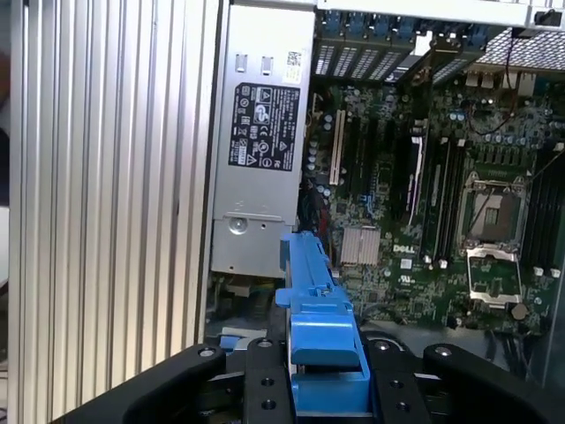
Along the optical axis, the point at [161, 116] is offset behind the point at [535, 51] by 0.134 m.
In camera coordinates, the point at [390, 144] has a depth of 0.419 m.
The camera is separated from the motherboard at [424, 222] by 0.427 m.
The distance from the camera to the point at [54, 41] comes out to 0.447 m.
